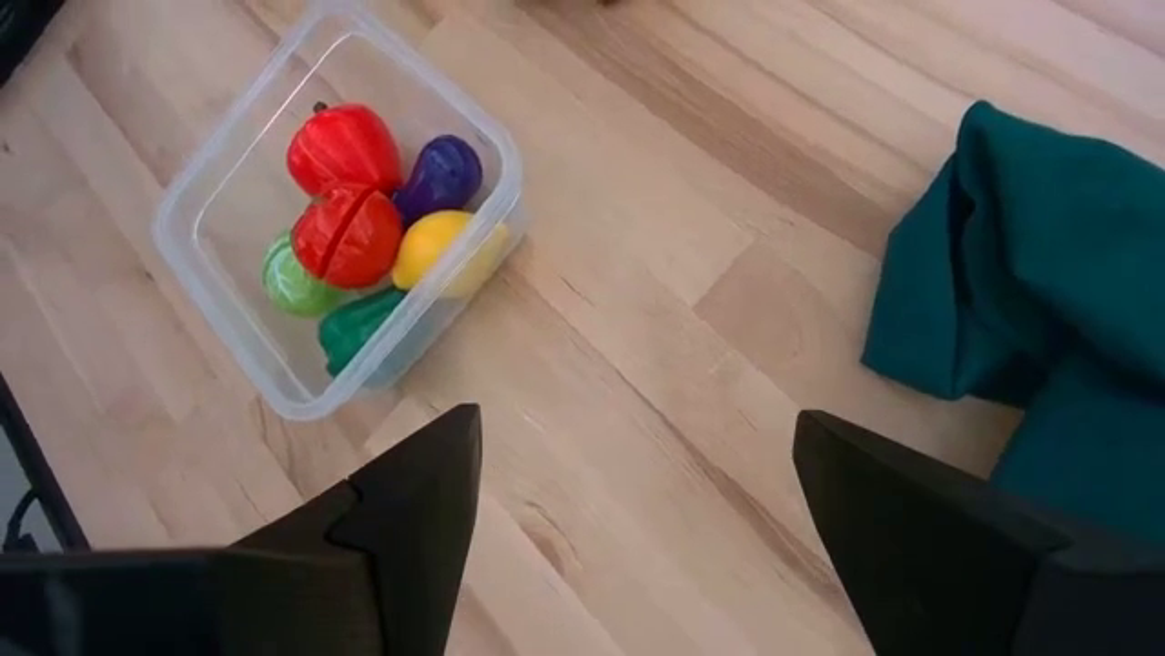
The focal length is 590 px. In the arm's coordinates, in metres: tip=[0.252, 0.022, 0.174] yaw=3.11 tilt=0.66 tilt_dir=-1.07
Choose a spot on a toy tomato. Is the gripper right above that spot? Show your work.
Toy tomato: at (341, 152)
Going straight down, the gripper lands at: (745, 444)
Gap right in the image ≈ -0.191 m
Gap up in the image ≈ 0.150 m
Image right, in the arm's axes = (cos(yaw), sin(yaw)) = (cos(3.11), sin(3.11)) = (-1.000, 0.032)
Image up, in the arm's axes = (-sin(yaw), cos(yaw)) = (-0.032, -1.000)
Move = gap right × image right + gap up × image up = -0.191 × (-1.000, 0.032) + 0.150 × (-0.032, -1.000) = (0.186, -0.156) m
New position = tip + move = (0.252, 0.022) + (0.186, -0.156) = (0.438, -0.134) m
Distance to move = √(0.186² + (-0.156)²) = 0.243 m
Lined up (within 0.02 m)? 0.243 ≥ 0.02, so no
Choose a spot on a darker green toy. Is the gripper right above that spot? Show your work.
Darker green toy: at (350, 325)
Going straight down, the gripper lands at: (745, 444)
Gap right in the image ≈ -0.183 m
Gap up in the image ≈ 0.058 m
Image right, in the arm's axes = (cos(yaw), sin(yaw)) = (cos(3.11), sin(3.11)) = (-1.000, 0.032)
Image up, in the arm's axes = (-sin(yaw), cos(yaw)) = (-0.032, -1.000)
Move = gap right × image right + gap up × image up = -0.183 × (-1.000, 0.032) + 0.058 × (-0.032, -1.000) = (0.181, -0.064) m
New position = tip + move = (0.252, 0.022) + (0.181, -0.064) = (0.433, -0.042) m
Distance to move = √(0.181² + (-0.064)²) = 0.192 m
Lined up (within 0.02 m)? 0.192 ≥ 0.02, so no
